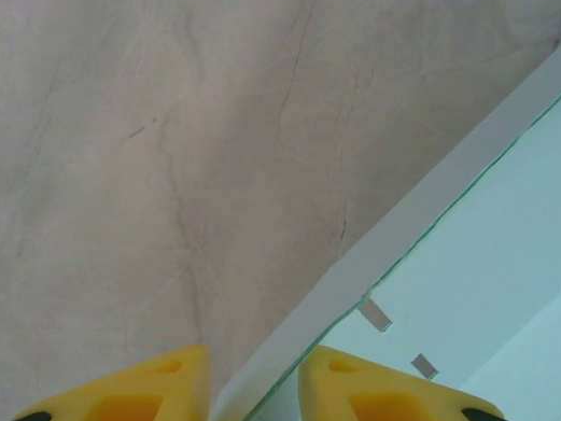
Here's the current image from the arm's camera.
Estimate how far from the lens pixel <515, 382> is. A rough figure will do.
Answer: Its depth is about 18 cm.
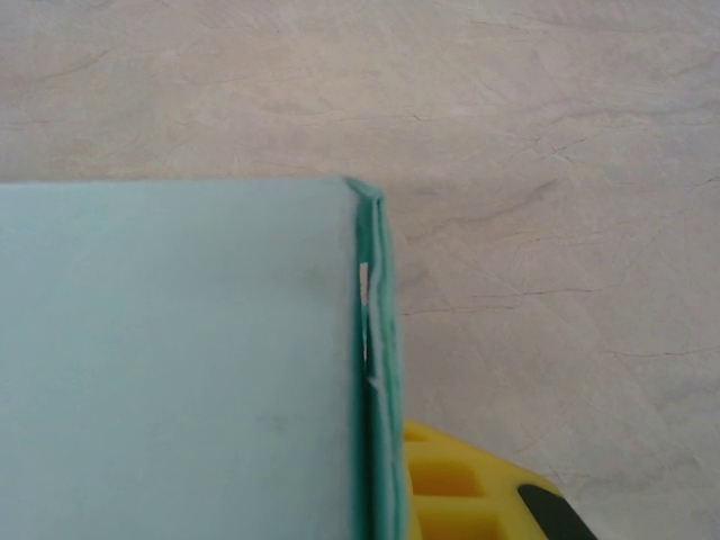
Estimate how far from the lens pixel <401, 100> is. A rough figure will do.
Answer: Its depth is about 30 cm.
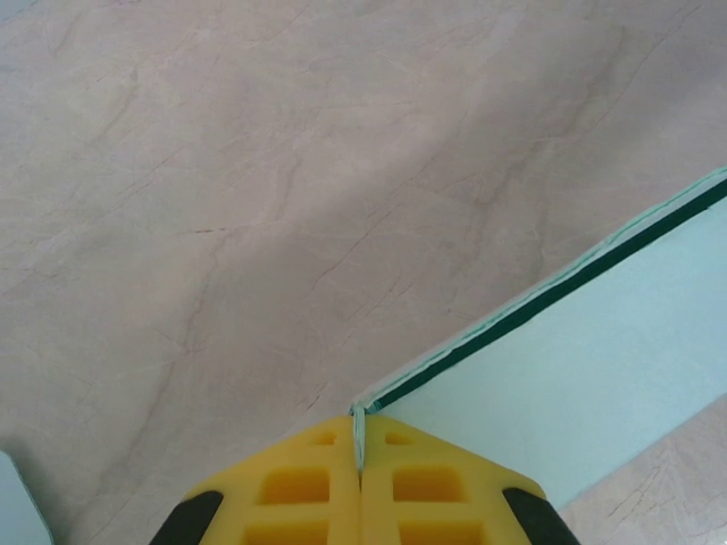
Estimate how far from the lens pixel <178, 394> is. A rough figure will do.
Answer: Its depth is about 22 cm.
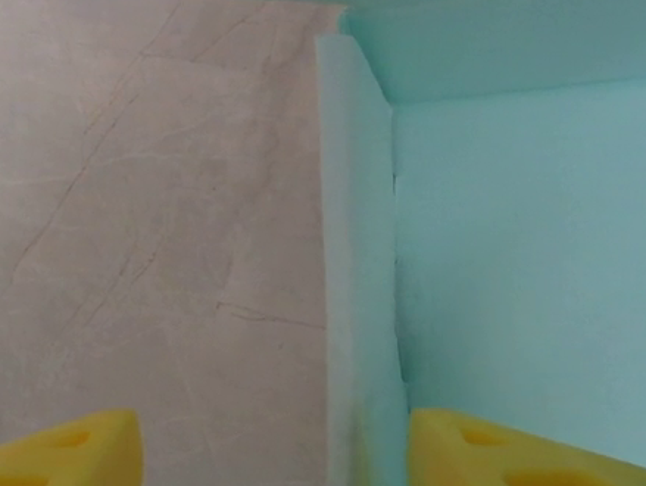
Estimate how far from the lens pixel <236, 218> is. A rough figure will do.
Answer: Its depth is about 15 cm.
